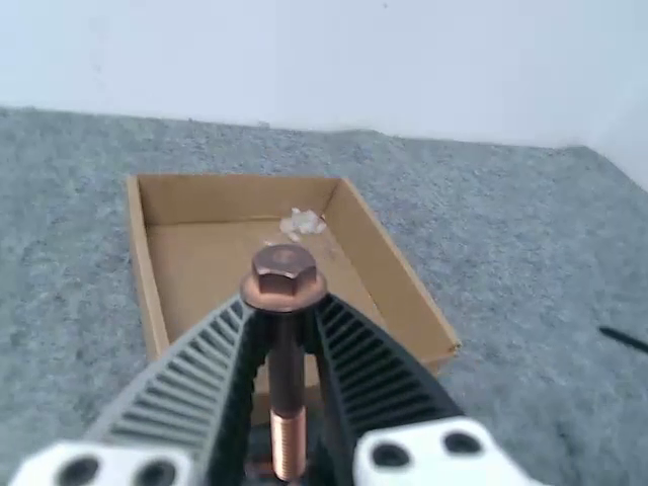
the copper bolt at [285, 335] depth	11.8 centimetres
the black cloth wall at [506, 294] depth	no black cloth wall in view
